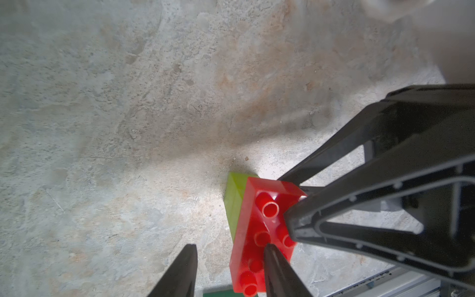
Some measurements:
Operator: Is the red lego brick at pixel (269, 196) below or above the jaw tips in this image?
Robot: The red lego brick at pixel (269, 196) appears above the jaw tips in the image.
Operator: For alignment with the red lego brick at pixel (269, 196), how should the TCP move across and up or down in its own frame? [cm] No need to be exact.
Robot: To line the gripper up with the red lego brick at pixel (269, 196) in its own frame, it should move 2 cm right and 3 cm up.
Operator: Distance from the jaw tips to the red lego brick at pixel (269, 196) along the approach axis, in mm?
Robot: 7 mm.
